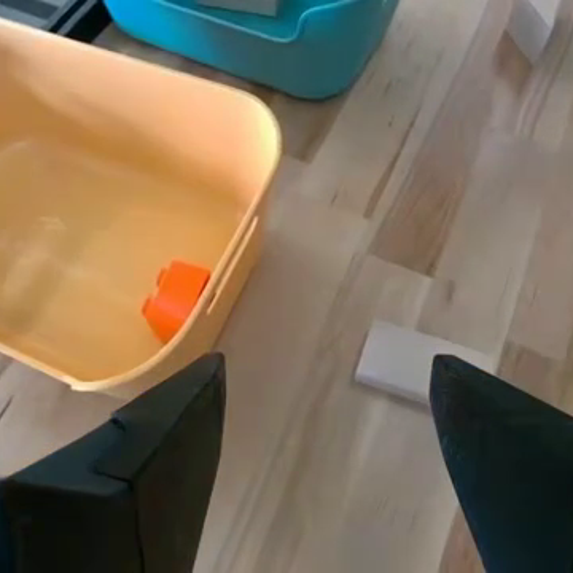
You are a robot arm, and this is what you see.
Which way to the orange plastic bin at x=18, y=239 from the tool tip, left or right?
Left
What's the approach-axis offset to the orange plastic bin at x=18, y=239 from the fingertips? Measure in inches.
7.1 in
